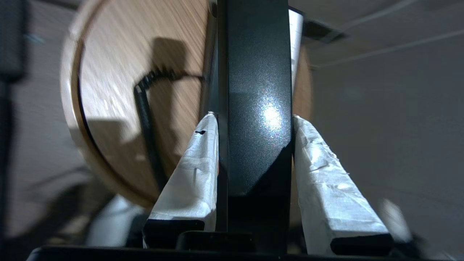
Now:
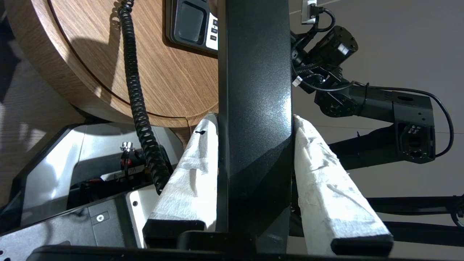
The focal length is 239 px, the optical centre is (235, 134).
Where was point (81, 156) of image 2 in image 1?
hidden
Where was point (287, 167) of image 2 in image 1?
on the gripper
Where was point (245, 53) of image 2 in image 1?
moved
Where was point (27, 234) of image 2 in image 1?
out of view
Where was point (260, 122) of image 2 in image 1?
moved
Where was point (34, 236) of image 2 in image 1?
out of view
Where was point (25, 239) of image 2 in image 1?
out of view
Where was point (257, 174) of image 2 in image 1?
moved
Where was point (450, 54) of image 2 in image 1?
out of view
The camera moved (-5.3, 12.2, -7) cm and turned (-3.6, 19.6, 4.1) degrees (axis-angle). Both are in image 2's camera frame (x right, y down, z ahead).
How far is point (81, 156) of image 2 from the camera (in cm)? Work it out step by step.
In image 1: hidden, so can't triangulate
Depth ≈ 58.9 cm
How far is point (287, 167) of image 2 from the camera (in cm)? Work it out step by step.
In image 1: it moves with the camera, so can't triangulate
Depth ≈ 10.4 cm
